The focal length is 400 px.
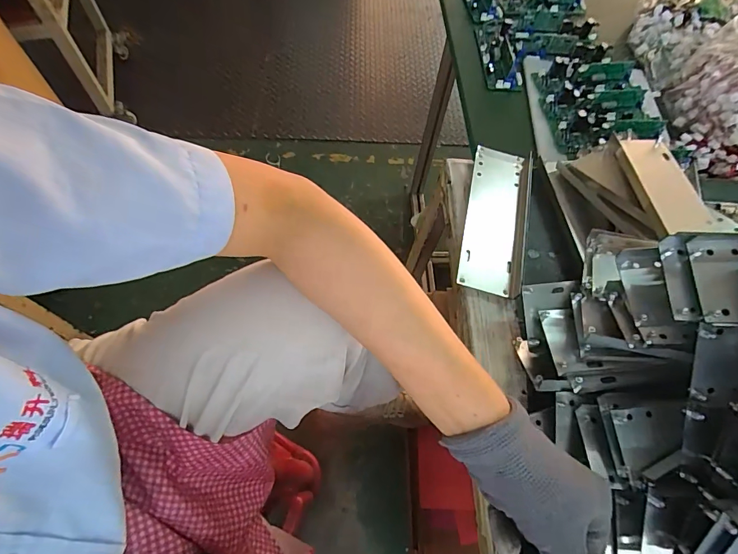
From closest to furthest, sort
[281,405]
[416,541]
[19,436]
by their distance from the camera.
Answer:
[19,436]
[281,405]
[416,541]

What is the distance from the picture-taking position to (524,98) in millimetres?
683

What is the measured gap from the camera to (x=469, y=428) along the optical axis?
0.827 feet

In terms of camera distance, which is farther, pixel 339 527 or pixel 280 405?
pixel 339 527

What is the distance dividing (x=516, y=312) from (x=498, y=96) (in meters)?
0.46

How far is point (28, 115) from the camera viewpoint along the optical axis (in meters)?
0.18

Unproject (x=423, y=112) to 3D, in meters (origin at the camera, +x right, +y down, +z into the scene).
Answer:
(0.226, -0.684, 1.681)

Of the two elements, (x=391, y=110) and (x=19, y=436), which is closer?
(x=19, y=436)

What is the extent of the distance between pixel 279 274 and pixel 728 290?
33.8 cm

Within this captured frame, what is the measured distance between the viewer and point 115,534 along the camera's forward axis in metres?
0.27

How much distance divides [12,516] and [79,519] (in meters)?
0.04

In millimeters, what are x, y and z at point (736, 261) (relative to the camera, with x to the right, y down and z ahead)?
(274, -11, 301)

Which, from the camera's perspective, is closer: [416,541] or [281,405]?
[281,405]

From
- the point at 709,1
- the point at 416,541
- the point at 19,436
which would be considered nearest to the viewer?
the point at 19,436

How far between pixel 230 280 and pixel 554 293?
0.984 ft

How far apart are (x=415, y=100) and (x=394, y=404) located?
55.60 inches

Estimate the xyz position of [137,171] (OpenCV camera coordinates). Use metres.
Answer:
(-0.119, -0.054, 0.208)

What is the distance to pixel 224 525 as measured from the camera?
0.40 metres

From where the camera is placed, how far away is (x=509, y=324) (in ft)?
1.36

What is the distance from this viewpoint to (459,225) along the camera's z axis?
46.3cm

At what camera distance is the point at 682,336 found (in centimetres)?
31.3

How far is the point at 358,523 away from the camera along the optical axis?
0.95 m

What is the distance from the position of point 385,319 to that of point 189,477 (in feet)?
0.93
